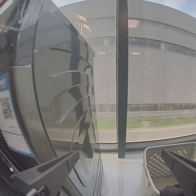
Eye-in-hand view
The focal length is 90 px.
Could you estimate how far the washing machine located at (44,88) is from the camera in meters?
around 0.121 m
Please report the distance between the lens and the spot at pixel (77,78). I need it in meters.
around 0.243 m
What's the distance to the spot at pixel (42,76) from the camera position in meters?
around 0.116 m
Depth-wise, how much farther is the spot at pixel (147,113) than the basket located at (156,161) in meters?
around 0.350 m
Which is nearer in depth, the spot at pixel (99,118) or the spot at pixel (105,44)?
the spot at pixel (105,44)
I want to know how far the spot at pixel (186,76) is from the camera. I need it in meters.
around 0.548 m
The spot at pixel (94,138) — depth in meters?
around 0.407 m
